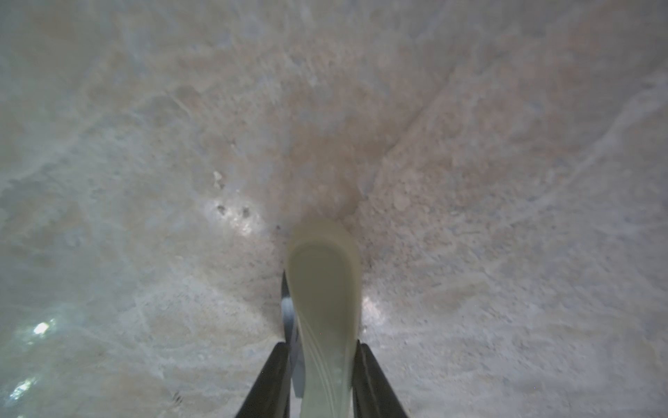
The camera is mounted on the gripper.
Say whether point column 439, row 391 sits closer to the lens than point column 376, row 17 does.
no
If I'm looking through this camera, how far away is point column 130, row 136?
6.4 centimetres
I wonder if point column 68, row 163 is further away from the camera than point column 159, row 360.
no
How far away does point column 98, row 288 sit from the point where this was shot?
8.7 centimetres
please estimate depth for point column 110, row 291
8.8 centimetres
How much is the distance from point column 68, row 163 to point column 98, row 288?
4.5 centimetres
